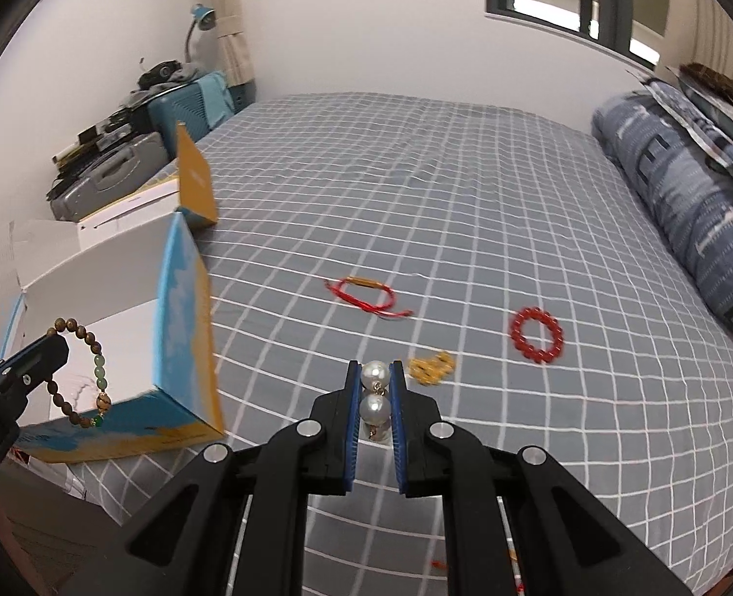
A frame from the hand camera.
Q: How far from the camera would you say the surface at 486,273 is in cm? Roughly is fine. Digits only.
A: 38
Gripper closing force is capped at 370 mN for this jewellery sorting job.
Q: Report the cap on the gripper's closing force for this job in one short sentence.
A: The closing force is capped at 370 mN.
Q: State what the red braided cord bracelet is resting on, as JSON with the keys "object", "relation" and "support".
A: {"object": "red braided cord bracelet", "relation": "on", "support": "grey and white checked bed sheet"}
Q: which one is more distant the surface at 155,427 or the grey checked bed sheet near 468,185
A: grey checked bed sheet near 468,185
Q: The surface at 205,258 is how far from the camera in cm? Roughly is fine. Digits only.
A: 42
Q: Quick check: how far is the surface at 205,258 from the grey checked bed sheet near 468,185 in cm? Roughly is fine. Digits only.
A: 52
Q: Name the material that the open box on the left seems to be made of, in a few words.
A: Cardboard, with a printed outside
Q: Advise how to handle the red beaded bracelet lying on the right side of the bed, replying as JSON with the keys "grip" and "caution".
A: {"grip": "pinch one side of the ring gently between the fingertips and lift straight up", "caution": "avoid pulling or stretching it, as the string could snap and scatter the beads"}
